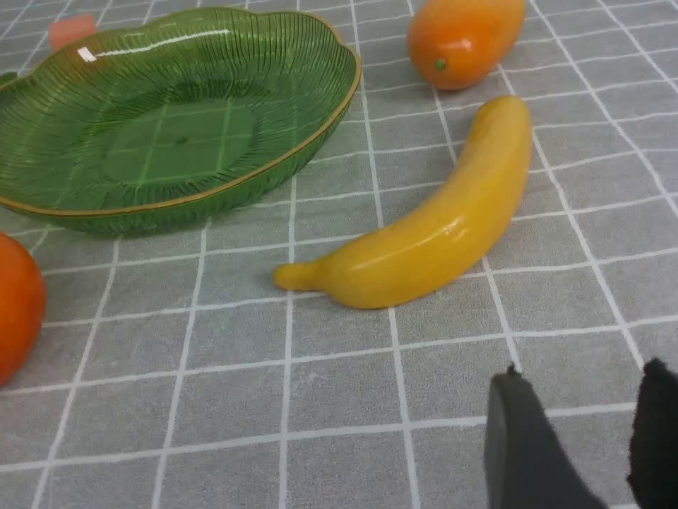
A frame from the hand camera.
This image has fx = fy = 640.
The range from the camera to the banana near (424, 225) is 28.6 centimeters.
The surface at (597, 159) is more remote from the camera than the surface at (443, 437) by 11.5 centimeters.
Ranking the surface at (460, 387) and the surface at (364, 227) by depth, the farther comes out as the surface at (364, 227).
